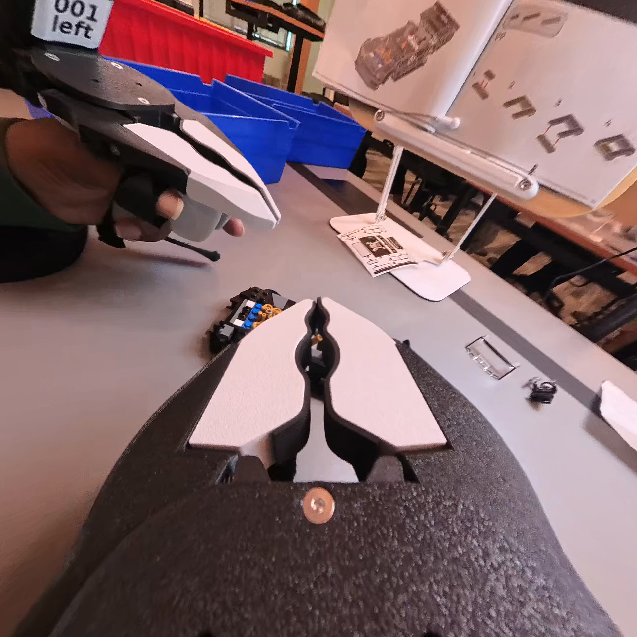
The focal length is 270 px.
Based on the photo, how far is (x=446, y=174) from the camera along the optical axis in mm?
1611

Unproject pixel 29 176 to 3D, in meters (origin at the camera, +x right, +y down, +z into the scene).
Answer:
(-0.179, -0.088, 0.165)

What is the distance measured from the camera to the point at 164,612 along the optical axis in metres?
0.04

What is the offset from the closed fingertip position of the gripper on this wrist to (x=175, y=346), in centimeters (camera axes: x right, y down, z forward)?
(-11.1, 3.0, 6.3)

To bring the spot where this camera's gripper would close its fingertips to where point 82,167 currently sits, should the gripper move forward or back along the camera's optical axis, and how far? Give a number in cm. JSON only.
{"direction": "forward", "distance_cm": 2.0}

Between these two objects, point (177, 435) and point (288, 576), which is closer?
point (288, 576)

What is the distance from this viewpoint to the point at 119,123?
145mm

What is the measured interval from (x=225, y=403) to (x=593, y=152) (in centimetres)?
39.4

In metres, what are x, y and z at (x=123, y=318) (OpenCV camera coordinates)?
(-0.155, 0.000, 0.212)

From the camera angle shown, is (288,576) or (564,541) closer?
(288,576)

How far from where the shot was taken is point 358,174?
249.3 centimetres

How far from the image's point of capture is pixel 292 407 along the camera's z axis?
7.3 cm

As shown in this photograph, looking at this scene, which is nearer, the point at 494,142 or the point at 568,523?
the point at 568,523

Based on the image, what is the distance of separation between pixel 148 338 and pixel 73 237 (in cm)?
12.5

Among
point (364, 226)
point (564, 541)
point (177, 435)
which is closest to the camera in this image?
point (177, 435)

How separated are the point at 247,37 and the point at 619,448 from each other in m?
4.38

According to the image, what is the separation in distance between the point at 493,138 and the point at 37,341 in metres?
0.45

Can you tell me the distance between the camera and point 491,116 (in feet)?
0.95

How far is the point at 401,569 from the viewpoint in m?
0.04

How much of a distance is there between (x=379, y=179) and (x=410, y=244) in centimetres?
358.9

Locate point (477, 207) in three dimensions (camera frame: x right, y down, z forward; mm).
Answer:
(1098, -767, 1848)

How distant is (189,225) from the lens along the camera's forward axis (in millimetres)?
185

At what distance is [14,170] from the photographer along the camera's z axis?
0.16m

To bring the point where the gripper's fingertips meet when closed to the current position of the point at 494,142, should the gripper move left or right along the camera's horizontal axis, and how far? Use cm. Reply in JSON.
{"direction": "right", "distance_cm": 19.3}

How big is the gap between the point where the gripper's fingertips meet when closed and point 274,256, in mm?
210

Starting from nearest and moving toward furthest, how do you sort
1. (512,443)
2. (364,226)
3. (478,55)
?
(512,443) → (478,55) → (364,226)

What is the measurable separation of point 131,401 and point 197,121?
196 mm
